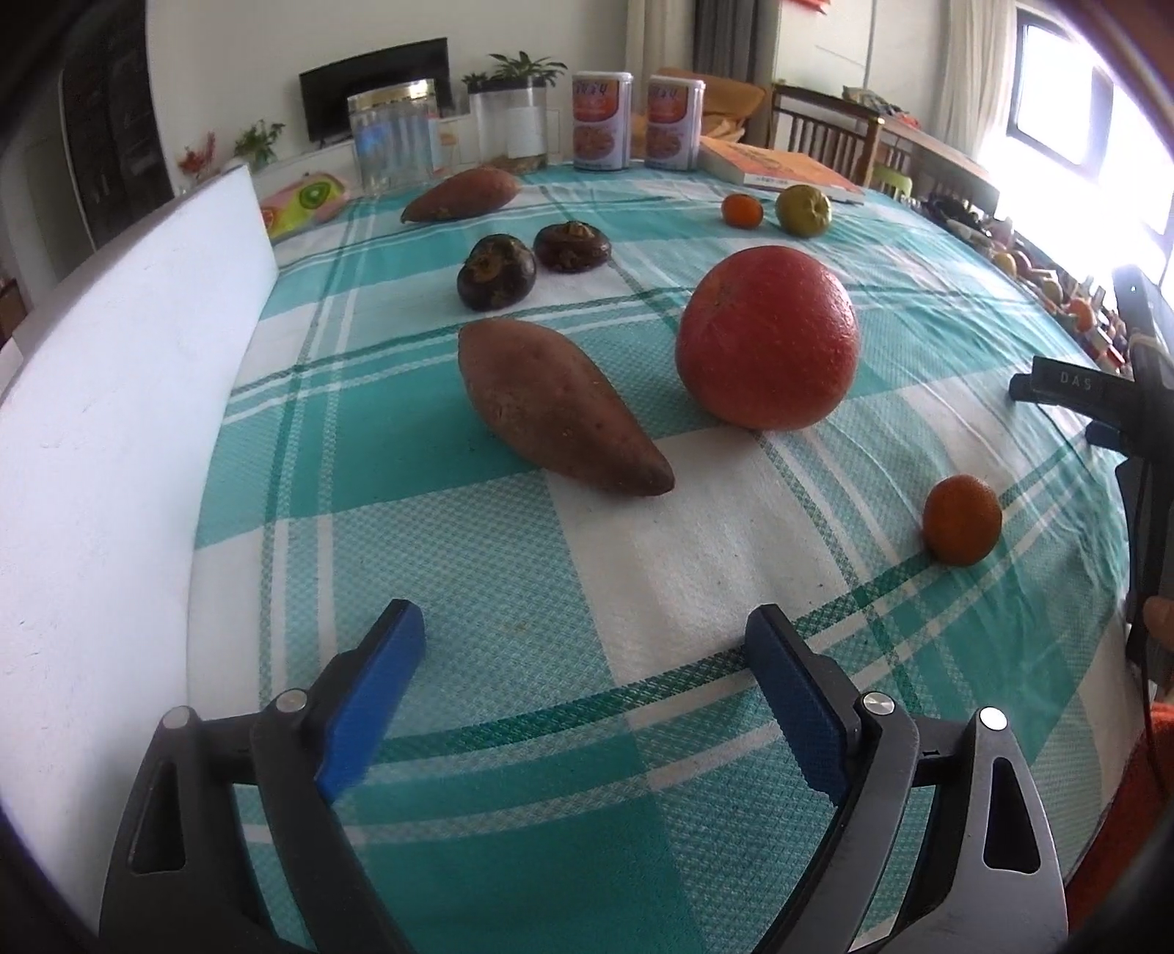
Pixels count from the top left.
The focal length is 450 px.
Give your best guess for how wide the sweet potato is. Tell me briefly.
3.5 cm or so.
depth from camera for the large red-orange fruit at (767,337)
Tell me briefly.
It's roughly 12.3 cm from the lens.
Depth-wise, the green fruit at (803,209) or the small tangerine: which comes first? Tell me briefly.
Closer: the small tangerine
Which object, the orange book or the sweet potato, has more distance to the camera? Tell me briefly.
It would be the orange book.
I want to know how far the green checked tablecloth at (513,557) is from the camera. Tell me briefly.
It's 12.9 cm away.
